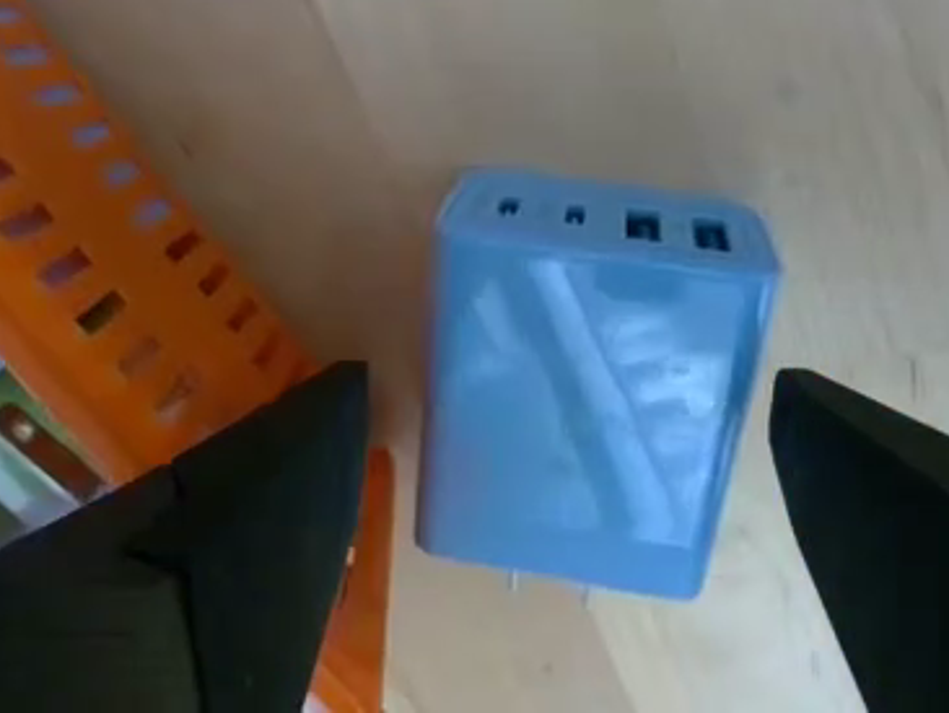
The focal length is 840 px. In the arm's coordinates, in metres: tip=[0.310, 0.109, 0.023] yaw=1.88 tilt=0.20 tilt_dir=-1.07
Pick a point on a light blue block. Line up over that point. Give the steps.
Light blue block: pixel (600, 390)
Spot straight below the gripper: (571, 381)
Error right in the picture ≈ 0.004 m
Error up in the picture ≈ -0.001 m
Picture right, in the arm's axes = (cos(yaw), sin(yaw)) = (cos(1.88), sin(1.88)) = (-0.304, 0.953)
Picture up, in the arm's axes = (-sin(yaw), cos(yaw)) = (-0.953, -0.304)
Move = error right × picture right + error up × picture up = 0.004 × (-0.304, 0.953) + (-0.001) × (-0.953, -0.304) = (0.000, 0.004) m
Goal = tip + move = (0.310, 0.109) + (0.000, 0.004) = (0.310, 0.113) m
Length of the move = √(0.000² + 0.004²) = 0.004 m
Lined up before moving (within 0.02 m)? 0.004 < 0.02, so yes
